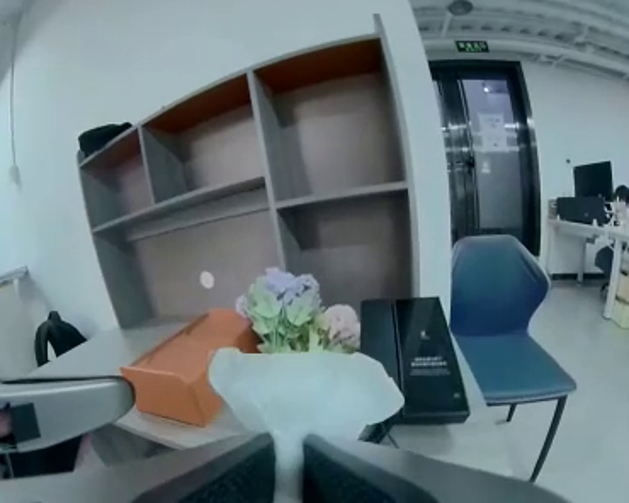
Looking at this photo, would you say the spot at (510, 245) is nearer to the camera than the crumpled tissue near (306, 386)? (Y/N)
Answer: N
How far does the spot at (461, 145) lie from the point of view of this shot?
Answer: 303.3 cm
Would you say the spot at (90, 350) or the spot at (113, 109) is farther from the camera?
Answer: the spot at (113, 109)
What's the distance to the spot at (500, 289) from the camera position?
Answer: 94.0 cm
